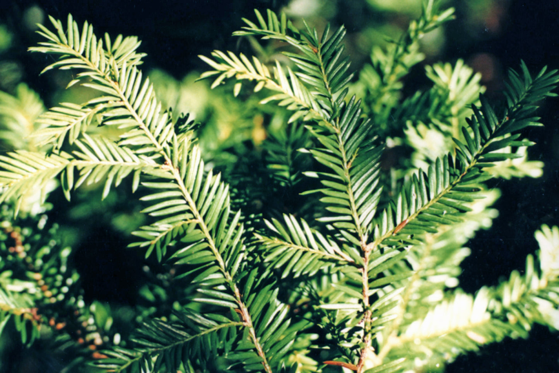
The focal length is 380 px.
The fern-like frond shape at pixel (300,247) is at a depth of 19.1 cm.
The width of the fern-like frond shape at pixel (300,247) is 2.8 cm.
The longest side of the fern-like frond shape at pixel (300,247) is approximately 5.2 cm.
